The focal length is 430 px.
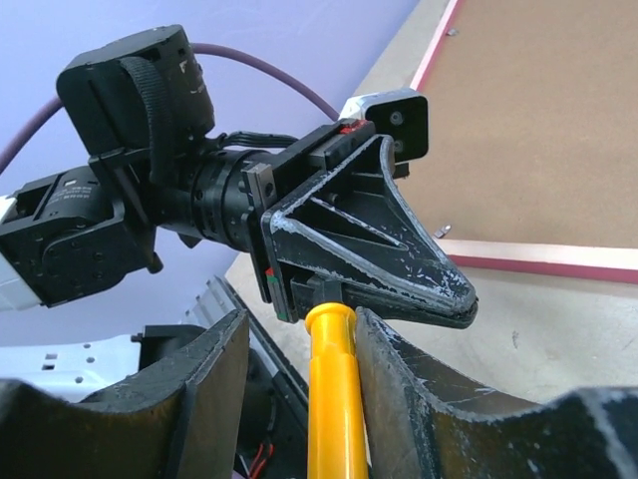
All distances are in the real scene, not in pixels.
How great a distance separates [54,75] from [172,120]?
1.307ft

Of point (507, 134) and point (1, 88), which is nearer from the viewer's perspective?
point (507, 134)

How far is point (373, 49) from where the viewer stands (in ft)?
2.23

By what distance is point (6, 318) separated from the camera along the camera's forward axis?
55.7 cm

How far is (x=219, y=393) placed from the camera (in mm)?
91

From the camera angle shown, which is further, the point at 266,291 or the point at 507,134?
the point at 507,134

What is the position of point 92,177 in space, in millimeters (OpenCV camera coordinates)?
(-142, -39, 265)

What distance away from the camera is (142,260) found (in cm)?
25.0

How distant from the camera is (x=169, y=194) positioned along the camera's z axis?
0.806 feet

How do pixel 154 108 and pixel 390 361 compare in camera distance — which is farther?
pixel 154 108

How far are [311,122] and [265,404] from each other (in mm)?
426

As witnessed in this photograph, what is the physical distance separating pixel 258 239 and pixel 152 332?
22.4 centimetres

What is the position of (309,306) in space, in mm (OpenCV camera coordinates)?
(-4, 30, 192)

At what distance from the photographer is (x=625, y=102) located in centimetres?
32.7

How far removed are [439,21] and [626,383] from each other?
1.724ft

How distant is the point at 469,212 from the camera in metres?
0.38

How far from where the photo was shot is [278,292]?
20.0cm

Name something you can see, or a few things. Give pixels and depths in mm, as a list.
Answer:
- yellow tool handle (336, 390): 121 mm
